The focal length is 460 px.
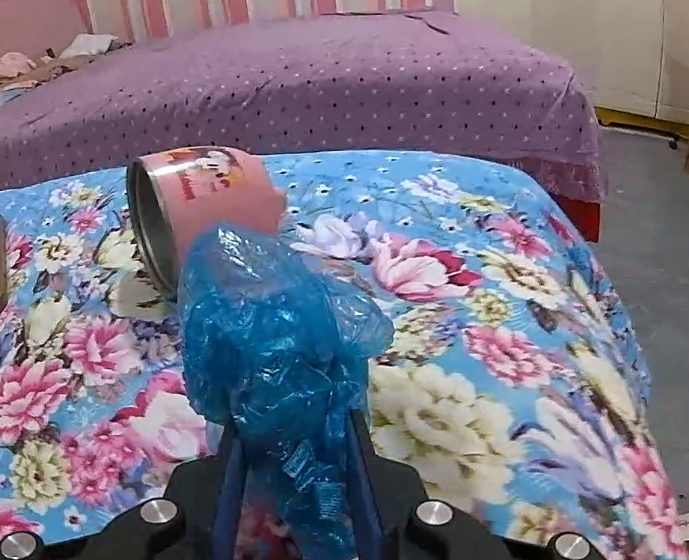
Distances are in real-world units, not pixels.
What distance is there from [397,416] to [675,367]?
3.173 feet

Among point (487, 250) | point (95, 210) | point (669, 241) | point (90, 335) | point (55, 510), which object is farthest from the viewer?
point (669, 241)

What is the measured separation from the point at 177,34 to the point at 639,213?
2.66m

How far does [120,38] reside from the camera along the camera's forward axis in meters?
2.46

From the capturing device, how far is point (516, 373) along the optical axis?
0.17 metres

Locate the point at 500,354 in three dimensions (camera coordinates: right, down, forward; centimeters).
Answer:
(6.6, 3.0, 18.5)

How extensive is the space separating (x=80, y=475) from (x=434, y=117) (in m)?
0.84

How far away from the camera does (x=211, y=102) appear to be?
839mm

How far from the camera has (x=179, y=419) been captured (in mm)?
174

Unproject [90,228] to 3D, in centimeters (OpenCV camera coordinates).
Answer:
(-18.4, -4.0, 30.1)

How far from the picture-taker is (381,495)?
0.265ft

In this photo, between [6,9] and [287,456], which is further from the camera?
[6,9]

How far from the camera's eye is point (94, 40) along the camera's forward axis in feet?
7.37

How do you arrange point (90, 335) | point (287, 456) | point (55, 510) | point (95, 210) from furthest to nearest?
point (95, 210), point (90, 335), point (55, 510), point (287, 456)

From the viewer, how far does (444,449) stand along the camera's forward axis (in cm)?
15.2

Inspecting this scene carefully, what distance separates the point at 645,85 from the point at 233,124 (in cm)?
229.3

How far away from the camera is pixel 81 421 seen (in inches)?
6.76

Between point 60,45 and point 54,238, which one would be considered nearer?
point 54,238

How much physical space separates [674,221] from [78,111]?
1809 millimetres

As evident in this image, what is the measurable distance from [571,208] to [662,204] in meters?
0.86

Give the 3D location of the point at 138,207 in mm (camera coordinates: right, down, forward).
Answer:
(-118, -44, 246)

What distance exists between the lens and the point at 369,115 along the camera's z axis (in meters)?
0.85

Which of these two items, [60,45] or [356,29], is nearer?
[356,29]
